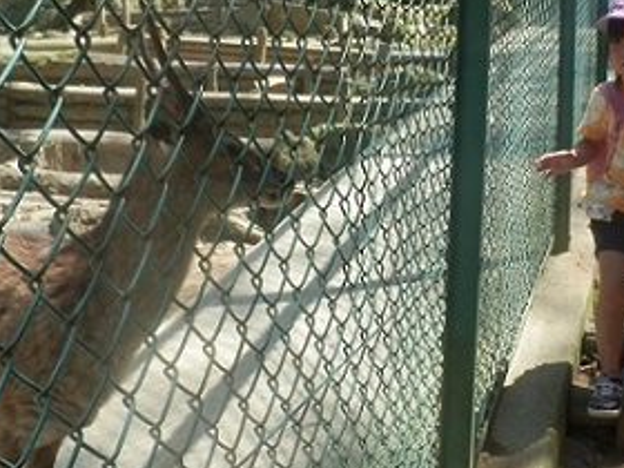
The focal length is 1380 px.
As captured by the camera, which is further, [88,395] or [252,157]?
[88,395]

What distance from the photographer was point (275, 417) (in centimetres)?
524

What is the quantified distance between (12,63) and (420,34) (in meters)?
1.96

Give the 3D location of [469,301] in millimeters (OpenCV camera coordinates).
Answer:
(410, 177, 3582)

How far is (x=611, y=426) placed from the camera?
5296mm

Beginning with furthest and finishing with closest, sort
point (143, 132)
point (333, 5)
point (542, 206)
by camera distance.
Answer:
1. point (542, 206)
2. point (333, 5)
3. point (143, 132)

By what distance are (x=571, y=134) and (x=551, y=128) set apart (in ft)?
0.94

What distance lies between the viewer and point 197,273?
17.3 ft

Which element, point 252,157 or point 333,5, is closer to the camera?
point 333,5

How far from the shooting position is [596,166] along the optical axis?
5.12 meters

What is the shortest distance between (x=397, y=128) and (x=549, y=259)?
3718 mm

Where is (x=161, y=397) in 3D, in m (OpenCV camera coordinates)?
(-0.56, 0.62, 5.28)

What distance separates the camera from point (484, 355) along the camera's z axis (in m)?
4.41

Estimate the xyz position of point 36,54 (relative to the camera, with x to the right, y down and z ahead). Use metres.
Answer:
(-3.02, -1.99, 15.63)

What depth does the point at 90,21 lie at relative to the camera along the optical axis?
1.59 m

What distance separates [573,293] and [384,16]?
11.6 feet

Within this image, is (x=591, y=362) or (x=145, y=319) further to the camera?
(x=591, y=362)

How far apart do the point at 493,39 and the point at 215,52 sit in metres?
2.33

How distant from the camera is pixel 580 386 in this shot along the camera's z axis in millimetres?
5388

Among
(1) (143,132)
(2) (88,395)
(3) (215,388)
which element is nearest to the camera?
(1) (143,132)

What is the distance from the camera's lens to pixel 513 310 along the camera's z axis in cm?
534

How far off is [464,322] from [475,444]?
34.4 inches

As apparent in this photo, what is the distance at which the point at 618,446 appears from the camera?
17.1 feet
